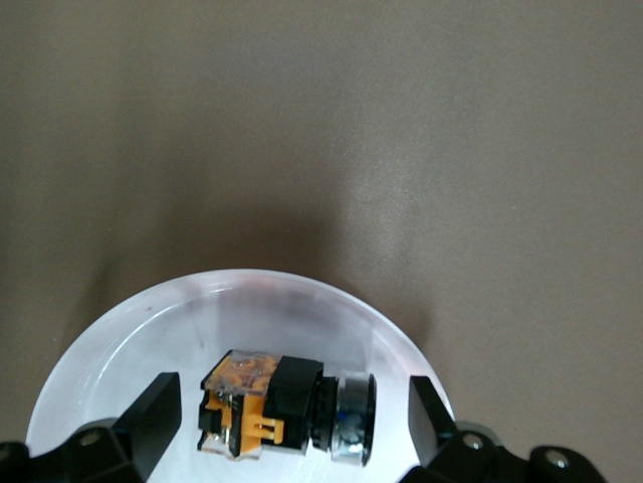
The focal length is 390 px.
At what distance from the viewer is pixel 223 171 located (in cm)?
16.8

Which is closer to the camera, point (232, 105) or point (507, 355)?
point (232, 105)

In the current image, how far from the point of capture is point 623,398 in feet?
0.625

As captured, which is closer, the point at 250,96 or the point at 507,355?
the point at 250,96

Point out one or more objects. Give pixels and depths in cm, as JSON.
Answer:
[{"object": "orange switch", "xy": [286, 414], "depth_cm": 14.3}]

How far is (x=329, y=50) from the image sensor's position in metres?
0.164

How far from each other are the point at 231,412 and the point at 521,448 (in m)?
0.147

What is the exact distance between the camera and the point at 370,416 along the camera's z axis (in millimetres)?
146

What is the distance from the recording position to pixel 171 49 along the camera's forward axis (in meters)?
0.161

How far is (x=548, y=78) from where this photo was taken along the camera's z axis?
16.9 cm

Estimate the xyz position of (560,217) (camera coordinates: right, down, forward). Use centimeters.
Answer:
(10.9, -1.2, 17.8)

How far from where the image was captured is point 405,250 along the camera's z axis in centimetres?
17.6

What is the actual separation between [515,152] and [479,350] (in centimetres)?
9.3

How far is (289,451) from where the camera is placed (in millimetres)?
149

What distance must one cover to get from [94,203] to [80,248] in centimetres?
2.1

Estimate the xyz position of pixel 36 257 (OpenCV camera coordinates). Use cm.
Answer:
(-12.6, 0.6, 16.9)

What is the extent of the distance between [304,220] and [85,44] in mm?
116
